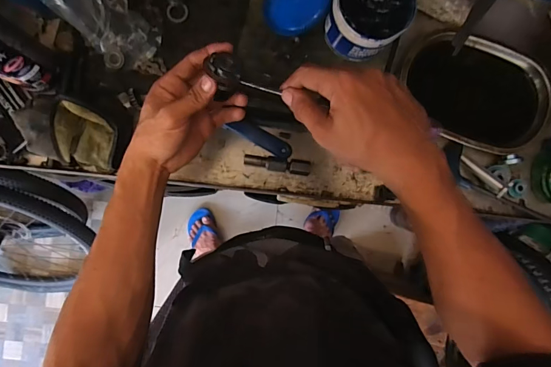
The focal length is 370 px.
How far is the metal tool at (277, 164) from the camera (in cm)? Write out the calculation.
Edge pixels: (243, 158), (311, 169)
Physical span across the view ≈ 9.7 cm
Apparent span = √((311 - 243)² + (169 - 158)²) = 69 px
Distance = focal length · physical span / apparent span = 370 · 9.7 / 69 = 52.0 cm
